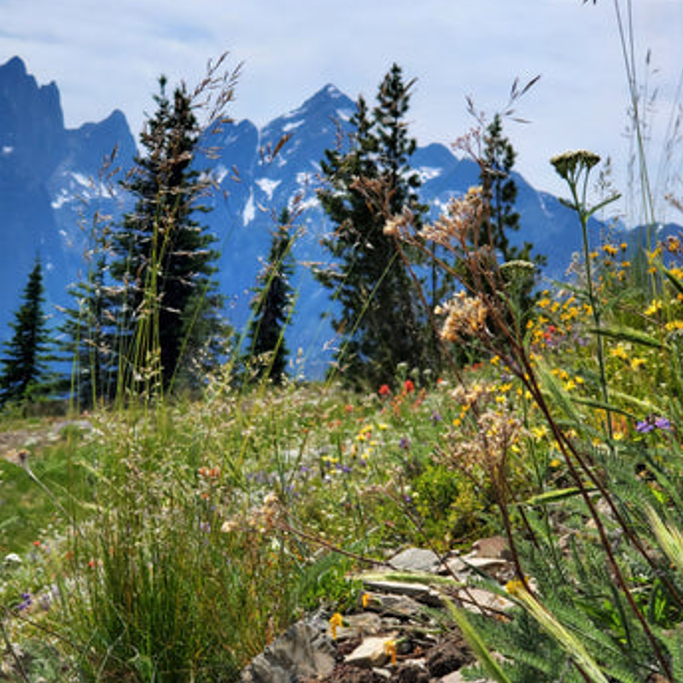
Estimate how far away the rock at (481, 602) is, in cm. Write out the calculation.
Opposite edges: (456, 594), (513, 609)
Physical span ≈ 18.0 cm
Span in the image = √((513 - 456)² + (609 - 594)²) = 59 px
Focal length ≈ 730 px
Distance from the camera = focal length × physical span / span in the image = 730 × 18.0 / 59 = 222.7 cm
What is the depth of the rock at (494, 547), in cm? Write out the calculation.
Opposite edges: (472, 548), (510, 548)
Physical span ≈ 13.9 cm
Span in the image = 510 - 472 = 38 px
Distance from the camera = focal length × physical span / span in the image = 730 × 13.9 / 38 = 267.0 cm
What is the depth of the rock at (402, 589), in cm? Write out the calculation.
Opposite edges: (362, 580), (441, 599)
Physical span ≈ 27.3 cm
Span in the image = √((441 - 362)² + (599 - 580)²) = 81 px
Distance from the camera = focal length × physical span / span in the image = 730 × 27.3 / 81 = 246.0 cm
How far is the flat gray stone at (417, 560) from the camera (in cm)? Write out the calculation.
Opposite edges: (388, 561), (440, 562)
Physical span ≈ 19.6 cm
Span in the image = √((440 - 388)² + (562 - 561)²) = 52 px
Distance from the camera = focal length × physical span / span in the image = 730 × 19.6 / 52 = 275.2 cm
